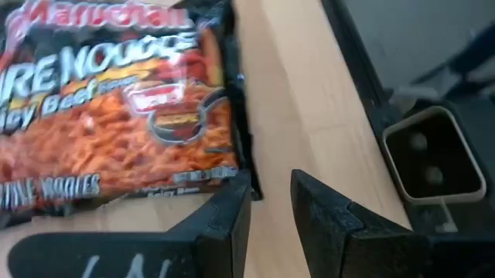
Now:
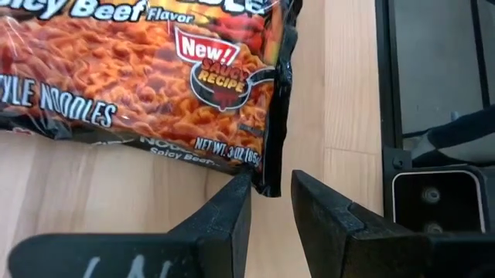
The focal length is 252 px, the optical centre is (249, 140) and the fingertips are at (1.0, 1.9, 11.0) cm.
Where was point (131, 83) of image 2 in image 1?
[105, 150]
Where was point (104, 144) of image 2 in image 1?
[107, 204]
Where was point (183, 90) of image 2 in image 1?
[147, 139]
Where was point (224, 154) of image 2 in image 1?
[203, 178]
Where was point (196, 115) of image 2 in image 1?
[165, 156]
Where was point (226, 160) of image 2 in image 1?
[207, 182]
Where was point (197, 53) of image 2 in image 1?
[149, 104]
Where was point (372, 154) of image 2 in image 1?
[357, 120]
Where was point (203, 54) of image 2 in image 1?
[155, 102]
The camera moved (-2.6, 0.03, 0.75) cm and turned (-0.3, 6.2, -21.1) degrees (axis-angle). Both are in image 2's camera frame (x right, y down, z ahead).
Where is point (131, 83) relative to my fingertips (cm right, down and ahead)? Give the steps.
Same point in image 1: (105, 150)
Lens distortion: small
With the camera's turn undone = (105, 150) rotated by (0.3, -6.2, 21.1) degrees = (74, 88)
Parallax in x = 74 - 131 = -57 px
Pixels from centre = 74 - 249 = -175 px
Depth = (focal length * move right - pixels from centre * move ahead) / parallax = (252 * (-2.6) - (-175) * 0.75) / (-57) = (-655.2 - (-131.25)) / (-57) = -523.95 / (-57) = 9.2 cm
Right of the camera = (x - centre x) * depth / focal length = (131 - 249) * 9.2 / 252 = -4.3 cm
Down from the camera = (y - centre y) * depth / focal length = (83 - 140) * 9.2 / 252 = -2.1 cm
From the fingertips = (right, down, depth) - fingertips = (-4.3, -2.1, 9.2) - (1.0, 1.9, 11.0) = (-5.3, -4.0, -1.8) cm
Between the fingers? no
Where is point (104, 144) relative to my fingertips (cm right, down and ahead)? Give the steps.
Same point in image 1: (107, 204)
Lens distortion: small
With the camera's turn undone = (107, 204) rotated by (0.3, -6.2, 21.1) degrees = (54, 143)
Parallax in x = 54 - 104 = -50 px
Pixels from centre = 54 - 249 = -195 px
Depth = (focal length * move right - pixels from centre * move ahead) / parallax = (252 * (-2.6) - (-195) * 0.75) / (-50) = (-655.2 - (-146.25)) / (-50) = -508.95 / (-50) = 10.2 cm
Right of the camera = (x - centre x) * depth / focal length = (104 - 249) * 10.2 / 252 = -5.9 cm
Down from the camera = (y - centre y) * depth / focal length = (144 - 140) * 10.2 / 252 = 0.2 cm
From the fingertips = (right, down, depth) - fingertips = (-5.9, 0.2, 10.2) - (1.0, 1.9, 11.0) = (-6.9, -1.7, -0.8) cm
Between the fingers? no
